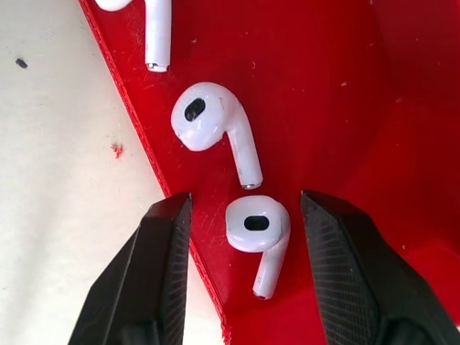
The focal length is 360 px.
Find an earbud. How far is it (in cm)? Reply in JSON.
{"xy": [256, 220], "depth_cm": 9.5}
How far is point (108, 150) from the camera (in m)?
0.105
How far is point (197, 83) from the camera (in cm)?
9.4
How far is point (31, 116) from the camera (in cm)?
10.4
